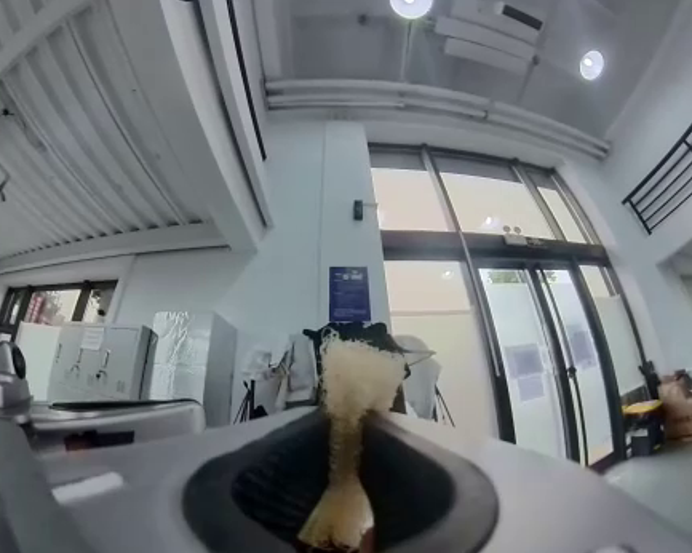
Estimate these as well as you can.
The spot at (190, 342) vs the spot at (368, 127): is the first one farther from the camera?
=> No.
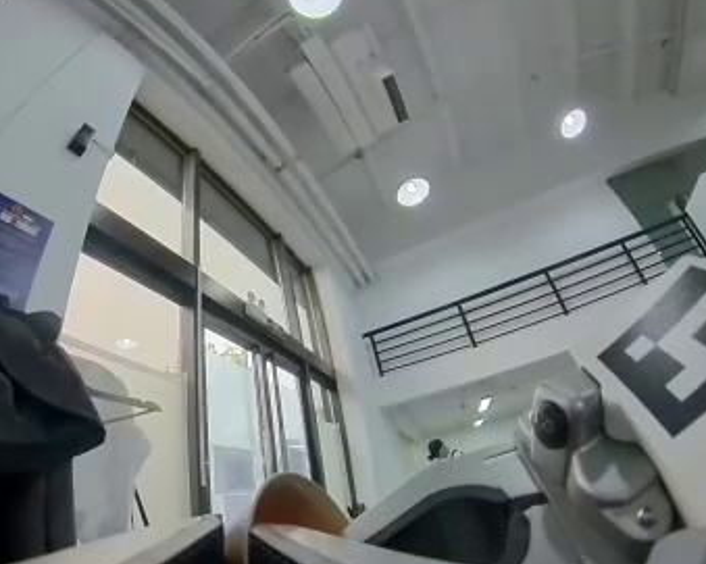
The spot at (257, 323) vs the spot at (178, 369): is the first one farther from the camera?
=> Yes.
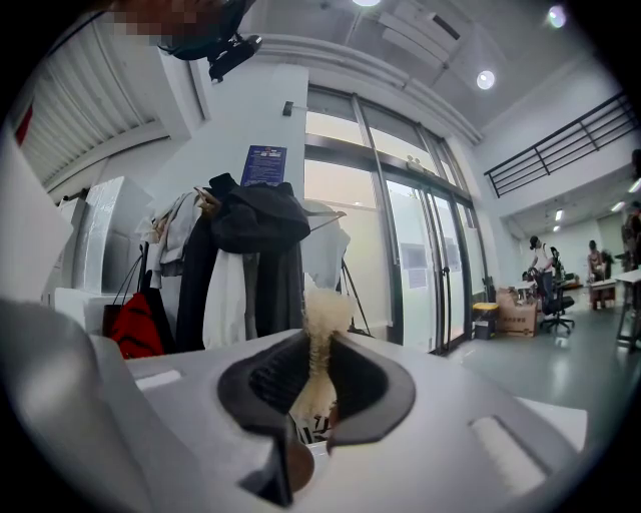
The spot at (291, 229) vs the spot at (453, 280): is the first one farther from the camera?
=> No.
